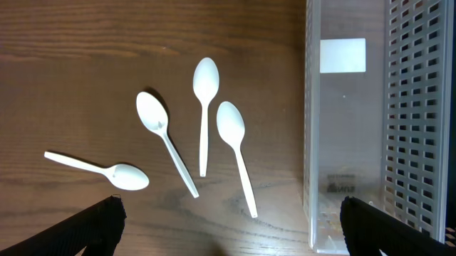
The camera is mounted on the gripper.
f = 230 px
After exchanging the two side halves of this picture, would the right half contain the white plastic utensil near (151, 109)?
yes
If you average the pixel positions of the white plastic utensil near (151, 109) and the spoon near (230, 123), is the result to the right or left of the spoon near (230, 123)?
left
